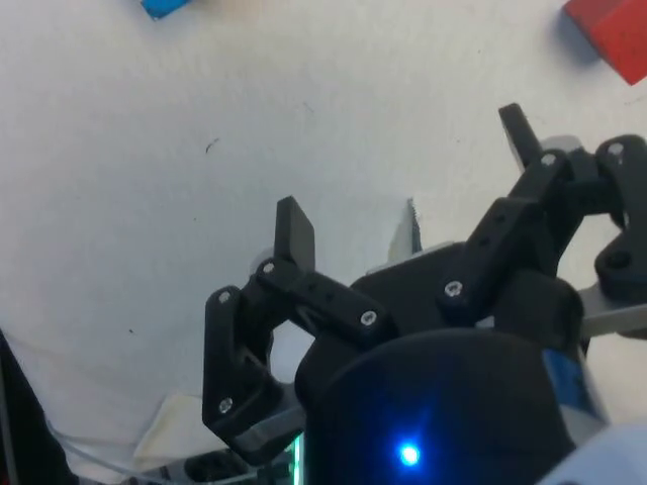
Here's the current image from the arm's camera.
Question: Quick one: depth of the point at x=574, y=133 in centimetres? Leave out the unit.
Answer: 44.1

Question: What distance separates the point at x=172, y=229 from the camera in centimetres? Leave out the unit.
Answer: 50.0

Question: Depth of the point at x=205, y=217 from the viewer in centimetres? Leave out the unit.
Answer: 49.2

